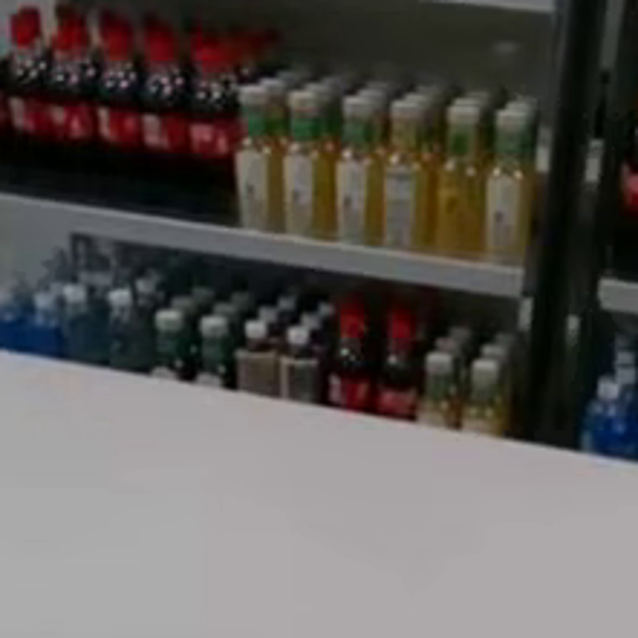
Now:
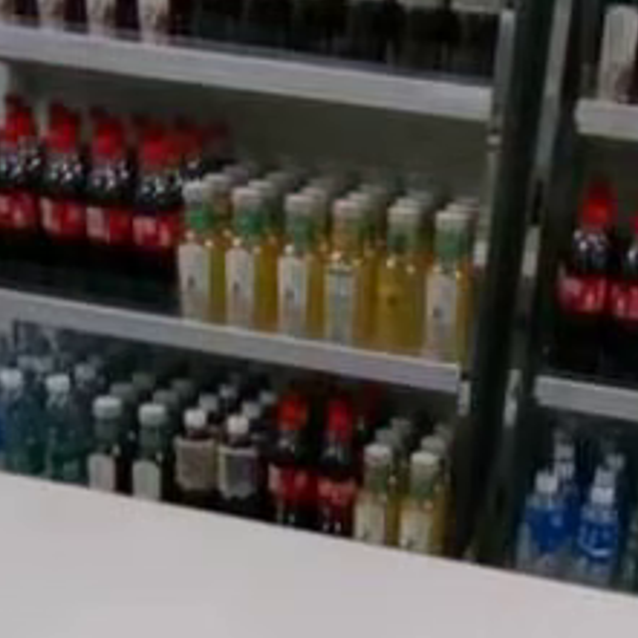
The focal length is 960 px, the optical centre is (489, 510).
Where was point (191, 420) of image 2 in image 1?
[252, 331]
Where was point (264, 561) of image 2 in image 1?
[348, 446]
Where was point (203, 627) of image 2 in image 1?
[295, 507]
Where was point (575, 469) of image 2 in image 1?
[637, 374]
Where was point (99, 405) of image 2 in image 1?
[161, 318]
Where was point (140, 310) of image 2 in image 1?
[199, 220]
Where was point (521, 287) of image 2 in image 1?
[582, 193]
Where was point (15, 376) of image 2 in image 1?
[78, 292]
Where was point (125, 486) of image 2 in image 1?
hidden
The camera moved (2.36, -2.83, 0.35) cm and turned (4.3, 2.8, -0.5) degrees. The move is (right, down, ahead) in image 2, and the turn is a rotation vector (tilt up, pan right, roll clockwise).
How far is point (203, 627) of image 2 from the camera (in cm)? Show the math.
In image 1: (295, 507)
Lens distortion: small
Corrected for the turn = (295, 507) rotated by (-4.3, -2.8, 0.5) degrees = (245, 578)
Shift in y = 578 − 627 = -49 px
Pixels from centre = 578 − 510 = 68 px
Depth = (focal length × move down − pixels from centre × move ahead) ÷ shift = (960 × (-2.83) − 68 × 0.35) ÷ (-49) = (-2716.8 − 23.8) ÷ (-49) = -2740.6 ÷ (-49) = 55.9 cm
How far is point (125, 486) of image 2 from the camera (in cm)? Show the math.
In image 1: hidden, so can't triangulate
Estimated depth ≈ 150.3 cm
